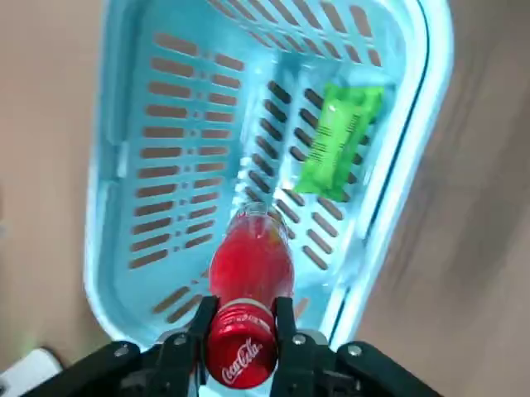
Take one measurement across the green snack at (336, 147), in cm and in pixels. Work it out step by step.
True size ≈ 11.4 cm
Opposite edges: (321, 196), (356, 87)
Apparent size = √((356 - 321)² + (196 - 87)²) = 114 px
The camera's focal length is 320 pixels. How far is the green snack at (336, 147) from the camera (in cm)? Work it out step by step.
Distance = focal length · true size / apparent size = 320 · 11.4 / 114 = 32.0 cm
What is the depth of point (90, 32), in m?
0.487
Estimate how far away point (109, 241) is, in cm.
28.5
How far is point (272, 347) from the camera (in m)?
0.116
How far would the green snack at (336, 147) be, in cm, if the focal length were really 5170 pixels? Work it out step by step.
Distance = focal length · true size / apparent size = 5170 · 11.4 / 114 = 517.0 cm
